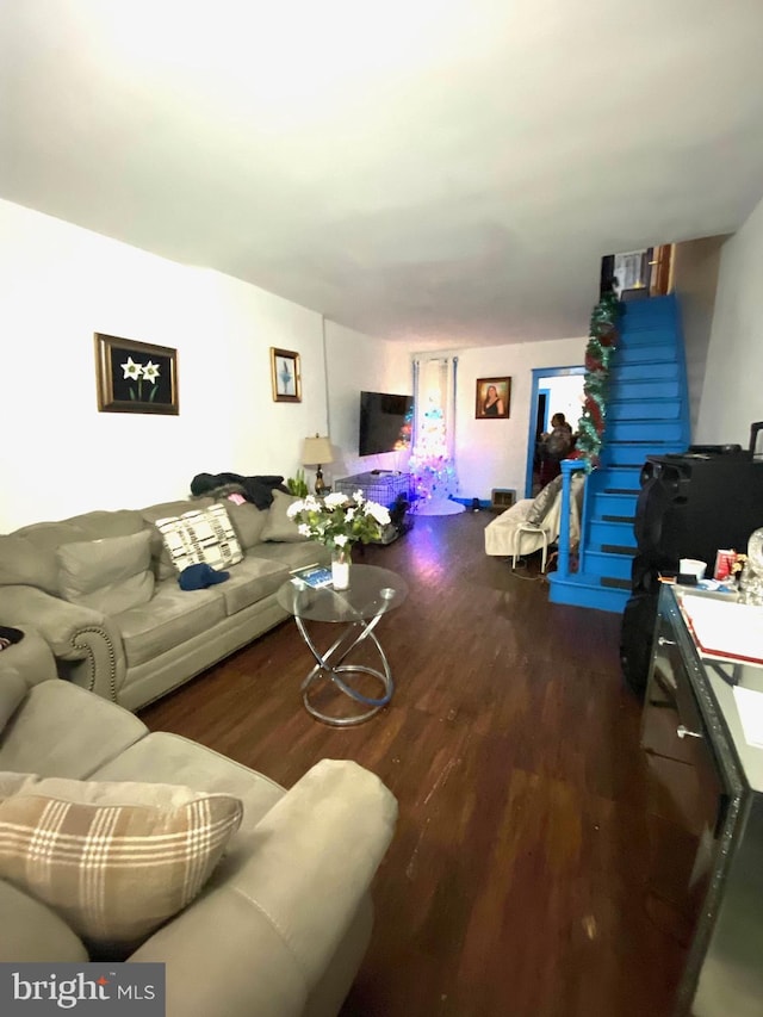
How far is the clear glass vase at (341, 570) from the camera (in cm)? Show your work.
Opposite edges: (344, 544), (340, 591)
Physical size ≈ 24.6 cm
Size in the image = √((344 - 340)² + (591 - 544)²) = 47 px
Focal length ≈ 420 px
Distance from the camera = focal length × physical size / size in the image = 420 × 24.6 / 47 = 219.8 cm
